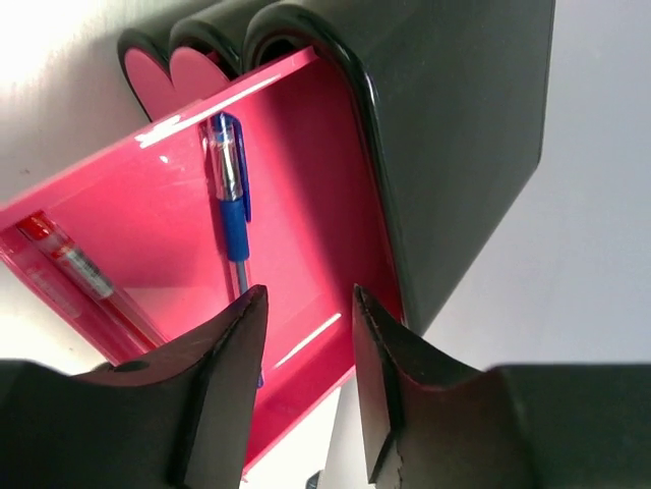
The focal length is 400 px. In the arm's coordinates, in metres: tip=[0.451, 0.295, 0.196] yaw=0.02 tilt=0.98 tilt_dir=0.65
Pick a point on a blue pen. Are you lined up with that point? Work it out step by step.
Blue pen: pixel (227, 140)
Where the gripper would land if it went straight down: (239, 265)
Offset right in the picture ≈ -0.006 m
Offset up in the picture ≈ 0.054 m
Picture right, in the arm's axes = (cos(yaw), sin(yaw)) = (cos(0.02), sin(0.02)) = (1.000, 0.020)
Picture up, in the arm's axes = (-sin(yaw), cos(yaw)) = (-0.020, 1.000)
Move = offset right · picture right + offset up · picture up = -0.006 · (1.000, 0.020) + 0.054 · (-0.020, 1.000) = (-0.007, 0.054) m
Target = tip + move = (0.451, 0.295) + (-0.007, 0.054) = (0.444, 0.349) m
Length of the move = √((-0.007)² + 0.054²) = 0.054 m
Lined up (within 0.02 m)? 0.054 ≥ 0.02, so no
